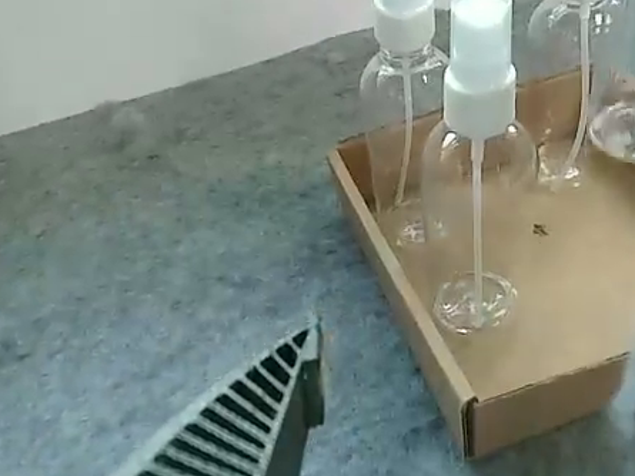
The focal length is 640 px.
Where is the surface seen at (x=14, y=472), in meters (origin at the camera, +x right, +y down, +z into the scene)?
(-0.117, 0.091, 0.259)

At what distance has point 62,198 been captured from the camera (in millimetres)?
381

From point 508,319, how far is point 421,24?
0.12 meters

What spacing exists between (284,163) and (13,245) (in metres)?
0.15

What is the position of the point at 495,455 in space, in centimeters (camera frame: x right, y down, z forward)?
(6.4, 7.8, 22.8)

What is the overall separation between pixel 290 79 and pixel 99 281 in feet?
0.62

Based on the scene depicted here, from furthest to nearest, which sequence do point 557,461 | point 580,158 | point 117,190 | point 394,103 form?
point 117,190 > point 580,158 > point 394,103 > point 557,461

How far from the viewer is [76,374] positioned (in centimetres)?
28.7

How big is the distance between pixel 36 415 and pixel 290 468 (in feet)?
0.67

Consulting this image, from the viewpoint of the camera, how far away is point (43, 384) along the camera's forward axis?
287mm

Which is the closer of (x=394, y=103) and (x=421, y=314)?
(x=421, y=314)

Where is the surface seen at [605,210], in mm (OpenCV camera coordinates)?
(138, -13, 301)

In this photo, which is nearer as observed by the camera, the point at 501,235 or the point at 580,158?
the point at 501,235

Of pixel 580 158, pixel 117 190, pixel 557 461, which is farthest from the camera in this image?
pixel 117 190

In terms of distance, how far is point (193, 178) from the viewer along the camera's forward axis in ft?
1.23

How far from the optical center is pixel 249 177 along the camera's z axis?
0.37m

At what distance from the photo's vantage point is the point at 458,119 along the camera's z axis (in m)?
0.20

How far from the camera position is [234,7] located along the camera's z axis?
0.43 metres

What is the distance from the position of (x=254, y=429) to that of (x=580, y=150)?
277 mm

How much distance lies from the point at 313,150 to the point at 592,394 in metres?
0.21

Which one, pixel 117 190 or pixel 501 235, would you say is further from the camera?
pixel 117 190

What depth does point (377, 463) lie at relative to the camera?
234mm

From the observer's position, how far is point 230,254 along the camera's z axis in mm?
325
